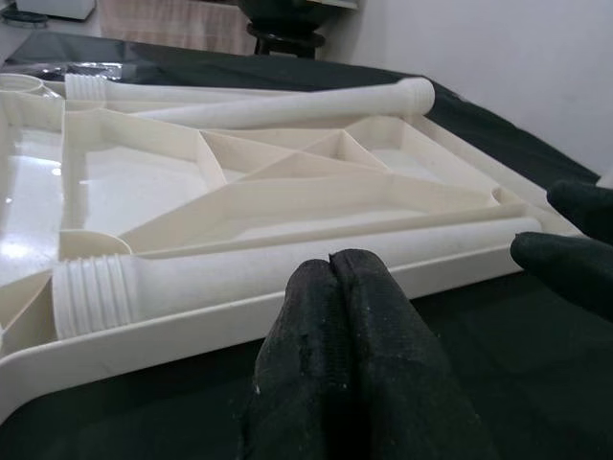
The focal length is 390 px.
Q: How far is the spot at pixel x=52, y=410 from me, looking through this camera?
Options: 313 mm | 179 mm | 103 mm
A: 179 mm
Q: Which lies at the greater depth: the spot at pixel x=263, y=182 or the spot at pixel x=409, y=193?
Options: the spot at pixel x=263, y=182 | the spot at pixel x=409, y=193
A: the spot at pixel x=409, y=193
Q: The spot at pixel x=330, y=316: less than 45 mm from camera?
Options: Yes | No
A: No
Q: Give me the depth of the spot at pixel x=308, y=195.
Options: 340 mm | 770 mm | 512 mm | 1157 mm
A: 340 mm
Q: What's the z-distance of the spot at pixel x=147, y=129 from the camera?
Options: 381 mm | 813 mm | 556 mm
A: 381 mm
